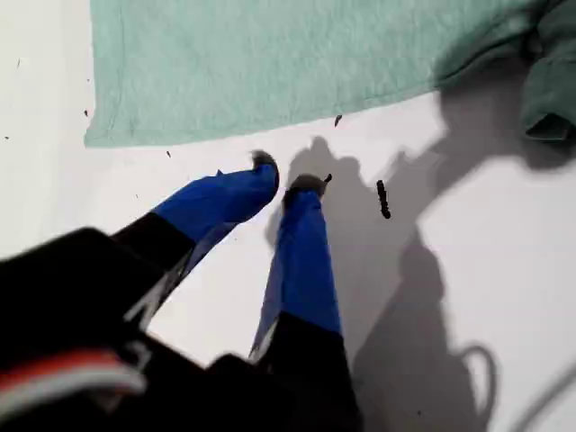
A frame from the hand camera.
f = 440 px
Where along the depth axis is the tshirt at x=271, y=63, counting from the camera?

19.9 cm

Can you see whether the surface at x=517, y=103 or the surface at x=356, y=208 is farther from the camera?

The surface at x=356, y=208

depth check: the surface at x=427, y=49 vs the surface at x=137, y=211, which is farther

The surface at x=137, y=211

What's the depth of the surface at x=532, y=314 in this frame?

16.0 cm

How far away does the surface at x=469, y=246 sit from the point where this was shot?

16.6 cm

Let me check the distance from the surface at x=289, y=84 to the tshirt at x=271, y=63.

1.4 cm

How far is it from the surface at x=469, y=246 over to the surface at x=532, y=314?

3.2 cm

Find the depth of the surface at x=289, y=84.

19.5 cm

